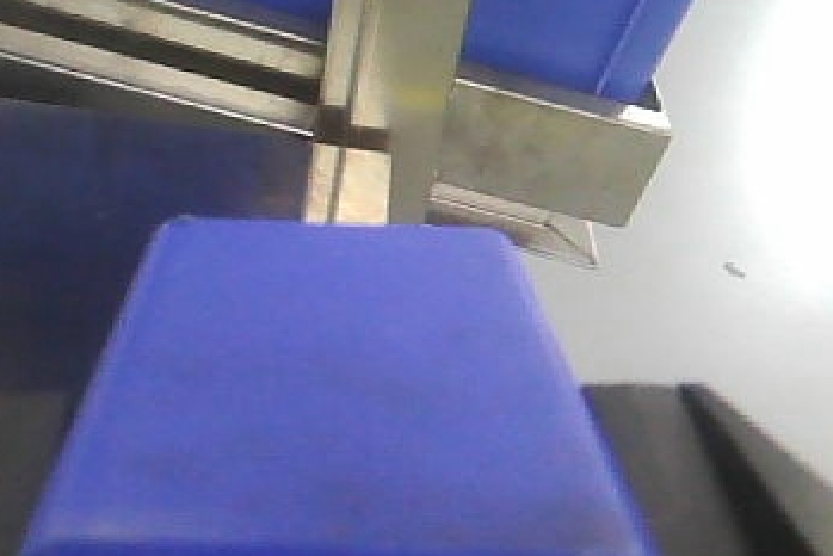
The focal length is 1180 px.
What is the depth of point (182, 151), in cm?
56.0
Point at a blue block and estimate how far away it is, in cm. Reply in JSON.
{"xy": [335, 530], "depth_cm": 8.1}
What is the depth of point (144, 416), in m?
0.097
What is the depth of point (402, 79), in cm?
56.8
